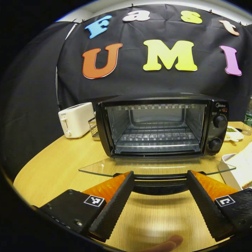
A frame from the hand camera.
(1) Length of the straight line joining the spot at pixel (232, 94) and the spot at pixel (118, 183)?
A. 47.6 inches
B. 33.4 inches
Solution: B
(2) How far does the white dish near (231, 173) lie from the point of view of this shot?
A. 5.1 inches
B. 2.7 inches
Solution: A
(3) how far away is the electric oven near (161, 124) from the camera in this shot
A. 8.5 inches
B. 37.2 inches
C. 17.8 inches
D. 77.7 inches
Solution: C
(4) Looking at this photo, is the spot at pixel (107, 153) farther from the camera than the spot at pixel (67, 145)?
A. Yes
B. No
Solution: B
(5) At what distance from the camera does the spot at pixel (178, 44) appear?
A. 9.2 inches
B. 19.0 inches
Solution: B
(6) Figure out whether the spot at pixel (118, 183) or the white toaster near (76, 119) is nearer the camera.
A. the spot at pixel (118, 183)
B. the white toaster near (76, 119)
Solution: A
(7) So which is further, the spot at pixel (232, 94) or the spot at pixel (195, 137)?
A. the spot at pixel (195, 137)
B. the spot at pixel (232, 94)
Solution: B
